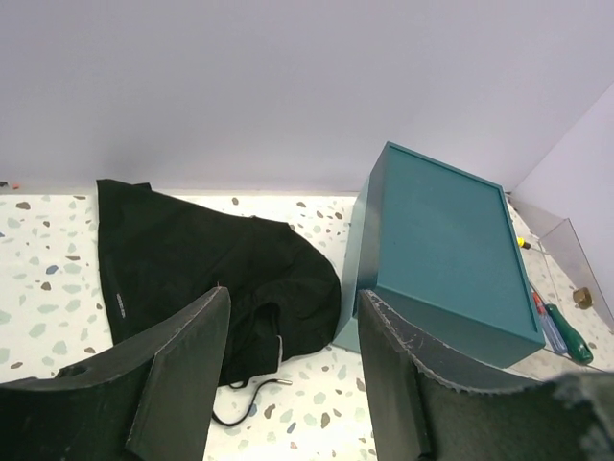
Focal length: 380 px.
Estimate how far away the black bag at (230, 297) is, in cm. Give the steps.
Actual size ≈ 34.3 cm
Edge pixels: (99, 261), (335, 327)
Size in the image = sqrt((335 - 99)^2 + (327 - 261)^2) = 245 px
Distance from the camera = focal length * actual size / size in the image = 380 * 34.3 / 245 = 53.2 cm
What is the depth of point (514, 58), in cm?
68.2
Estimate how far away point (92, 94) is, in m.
0.513
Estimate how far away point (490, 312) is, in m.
0.473
